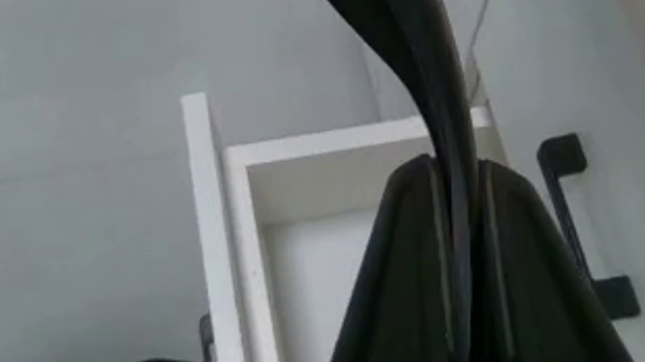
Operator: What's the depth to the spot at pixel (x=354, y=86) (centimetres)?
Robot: 111.8 centimetres
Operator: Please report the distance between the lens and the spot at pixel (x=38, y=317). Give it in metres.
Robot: 1.033 metres
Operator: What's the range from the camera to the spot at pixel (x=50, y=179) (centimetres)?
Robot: 111.3 centimetres
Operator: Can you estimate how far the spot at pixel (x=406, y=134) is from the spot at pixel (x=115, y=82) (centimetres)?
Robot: 76.2 centimetres
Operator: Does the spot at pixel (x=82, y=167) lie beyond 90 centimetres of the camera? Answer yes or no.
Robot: yes
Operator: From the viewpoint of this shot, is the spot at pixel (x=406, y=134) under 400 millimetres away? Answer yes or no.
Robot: no
